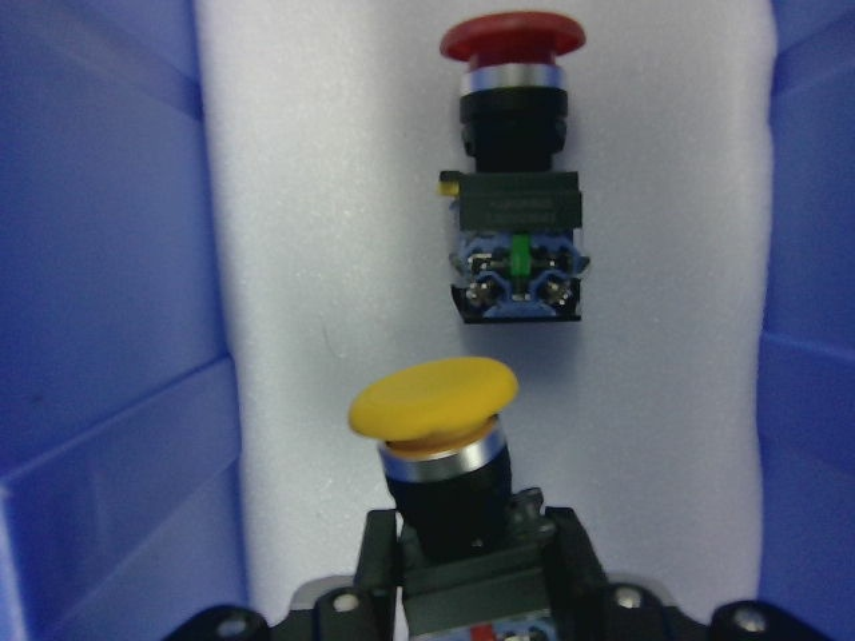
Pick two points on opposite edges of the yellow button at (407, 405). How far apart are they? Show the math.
Actual span ≈ 4.1 cm
Edges: (349, 415), (517, 387)
Span in pixels = sqrt((517 - 349)^2 + (415 - 387)^2) = 170 px
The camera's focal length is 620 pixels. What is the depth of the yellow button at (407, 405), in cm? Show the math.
Distance = focal length * actual span / span in pixels = 620 * 4.1 / 170 = 15.0 cm
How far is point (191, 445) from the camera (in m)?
0.174
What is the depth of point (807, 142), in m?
0.175
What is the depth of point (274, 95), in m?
0.194
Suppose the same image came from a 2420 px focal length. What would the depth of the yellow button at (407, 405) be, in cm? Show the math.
Distance = focal length * actual span / span in pixels = 2420 * 4.1 / 170 = 58.4 cm
